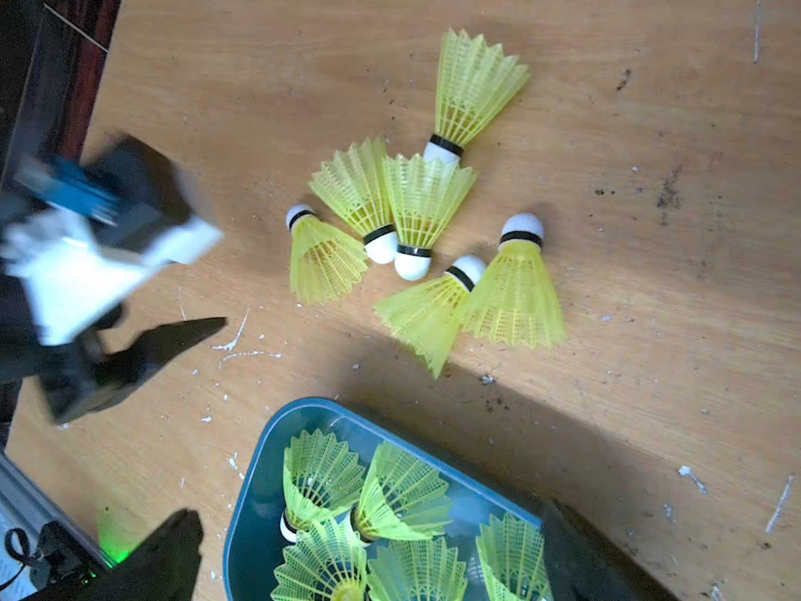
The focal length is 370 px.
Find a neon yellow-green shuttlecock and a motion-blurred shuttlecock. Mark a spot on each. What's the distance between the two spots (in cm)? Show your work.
Neon yellow-green shuttlecock: pixel (318, 593), depth: about 25.3 cm
Motion-blurred shuttlecock: pixel (510, 311), depth: about 25.0 cm
Offset across the image: about 22.4 cm
Depth offset = 25.3 - 25.0 = 0.3 cm
Straight-line distance = sqrt(offset across the image^2 + depth offset^2) = sqrt(22.4^2 + 0.3^2) = 22.4 cm
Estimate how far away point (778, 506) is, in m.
0.194
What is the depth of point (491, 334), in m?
0.257
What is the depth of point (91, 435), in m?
0.428
